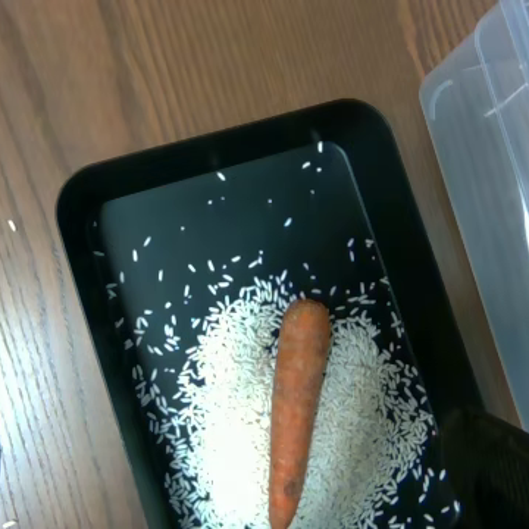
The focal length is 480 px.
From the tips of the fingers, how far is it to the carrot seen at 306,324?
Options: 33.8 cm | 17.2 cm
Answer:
17.2 cm
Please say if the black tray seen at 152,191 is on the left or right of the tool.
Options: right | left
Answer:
left
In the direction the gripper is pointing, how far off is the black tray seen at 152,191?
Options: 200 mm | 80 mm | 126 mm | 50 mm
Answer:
200 mm
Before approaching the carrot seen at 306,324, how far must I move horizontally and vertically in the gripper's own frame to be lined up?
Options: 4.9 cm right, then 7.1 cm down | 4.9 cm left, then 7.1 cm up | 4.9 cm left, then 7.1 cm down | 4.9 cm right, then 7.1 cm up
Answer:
4.9 cm right, then 7.1 cm down
